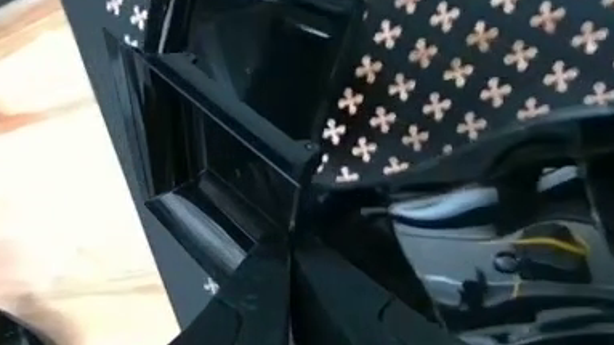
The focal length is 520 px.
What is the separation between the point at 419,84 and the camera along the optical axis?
155mm

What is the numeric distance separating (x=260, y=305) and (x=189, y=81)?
2.39 inches

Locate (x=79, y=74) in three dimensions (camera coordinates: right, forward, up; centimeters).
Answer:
(-17.4, 37.7, 7.5)

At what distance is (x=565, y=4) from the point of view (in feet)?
0.455

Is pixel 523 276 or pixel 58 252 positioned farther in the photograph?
pixel 58 252

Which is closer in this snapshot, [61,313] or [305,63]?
[305,63]

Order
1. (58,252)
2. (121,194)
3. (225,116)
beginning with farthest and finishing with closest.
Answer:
(58,252)
(121,194)
(225,116)

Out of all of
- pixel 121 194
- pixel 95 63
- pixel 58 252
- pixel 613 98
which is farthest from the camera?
pixel 58 252

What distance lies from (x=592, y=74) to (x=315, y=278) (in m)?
0.102

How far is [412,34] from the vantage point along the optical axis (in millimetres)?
152

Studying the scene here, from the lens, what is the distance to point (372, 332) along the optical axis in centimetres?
6.6

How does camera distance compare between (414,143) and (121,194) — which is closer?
(414,143)

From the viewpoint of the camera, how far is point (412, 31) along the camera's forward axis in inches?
5.96

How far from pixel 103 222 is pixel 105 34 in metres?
0.267

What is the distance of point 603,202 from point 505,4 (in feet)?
0.186

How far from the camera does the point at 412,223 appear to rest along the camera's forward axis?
158 millimetres

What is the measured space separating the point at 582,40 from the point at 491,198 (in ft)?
0.151

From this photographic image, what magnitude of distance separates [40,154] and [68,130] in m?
0.041

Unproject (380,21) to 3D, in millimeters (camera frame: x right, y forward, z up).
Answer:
(21, 153, 44)

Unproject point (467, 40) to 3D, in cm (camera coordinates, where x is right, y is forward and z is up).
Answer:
(4.3, 14.8, 3.6)

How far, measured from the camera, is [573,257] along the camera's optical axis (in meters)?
0.146

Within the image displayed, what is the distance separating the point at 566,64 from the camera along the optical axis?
143 mm

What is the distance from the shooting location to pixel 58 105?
392mm
